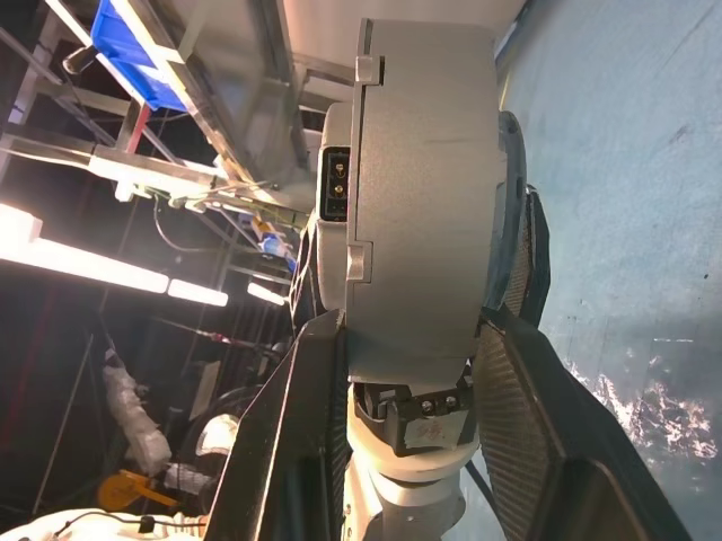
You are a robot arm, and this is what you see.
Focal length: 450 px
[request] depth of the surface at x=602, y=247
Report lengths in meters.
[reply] ~0.280 meters
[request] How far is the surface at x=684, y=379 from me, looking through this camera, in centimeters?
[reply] ~18.9 centimeters
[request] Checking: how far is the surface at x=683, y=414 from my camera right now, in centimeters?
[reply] ~18.5 centimeters
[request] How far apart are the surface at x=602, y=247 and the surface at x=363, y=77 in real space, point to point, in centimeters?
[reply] ~25.0 centimeters
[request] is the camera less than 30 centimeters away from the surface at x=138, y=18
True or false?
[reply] false
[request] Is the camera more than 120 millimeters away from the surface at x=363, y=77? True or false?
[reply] false
